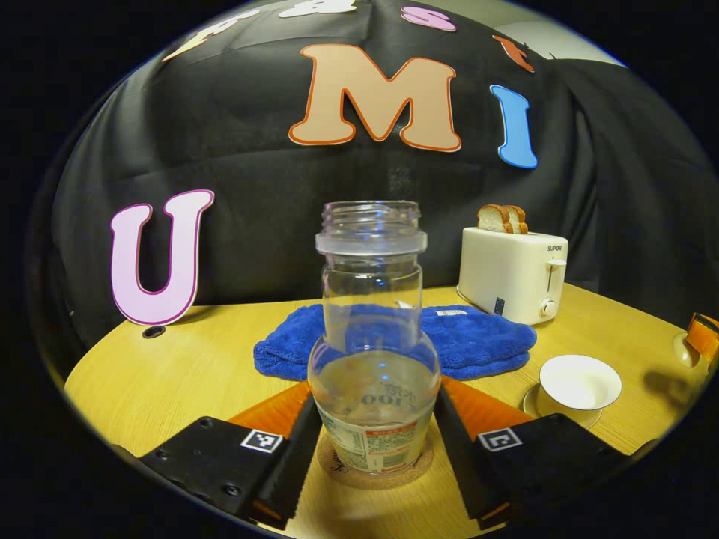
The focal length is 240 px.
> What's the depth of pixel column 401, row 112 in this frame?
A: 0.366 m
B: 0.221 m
A
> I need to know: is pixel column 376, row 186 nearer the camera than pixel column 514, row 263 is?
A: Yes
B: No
B
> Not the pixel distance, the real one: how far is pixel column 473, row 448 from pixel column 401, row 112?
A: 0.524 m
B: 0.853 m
A
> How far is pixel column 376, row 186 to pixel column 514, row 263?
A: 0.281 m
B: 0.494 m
A
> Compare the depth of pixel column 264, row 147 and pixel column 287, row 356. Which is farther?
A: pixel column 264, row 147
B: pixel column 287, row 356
A
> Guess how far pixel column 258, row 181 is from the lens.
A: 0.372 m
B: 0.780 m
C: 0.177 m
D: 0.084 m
A
